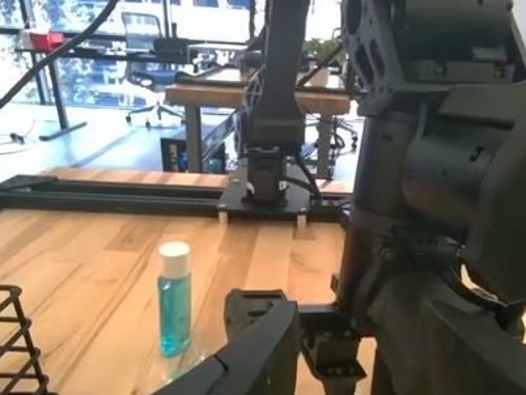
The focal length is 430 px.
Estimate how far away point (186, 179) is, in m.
0.714
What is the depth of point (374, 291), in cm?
21.7
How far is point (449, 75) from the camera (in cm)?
18.3
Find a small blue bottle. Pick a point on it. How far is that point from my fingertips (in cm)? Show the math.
Where the fingertips would meet: at (365, 308), depth ~ 11.0 cm
Small blue bottle: at (173, 281), depth ~ 31.5 cm
Ahead = object depth - fingertip depth = 31.5 - 11.0 = 20.5 cm
Right of the fingertips ~ -12.4 cm
Down from the fingertips ~ 1.6 cm
Total distance = sqrt(ahead**2 + right**2 + down**2) = sqrt(20.5**2 + (-12.4)**2 + 1.6**2) = 24.0 cm
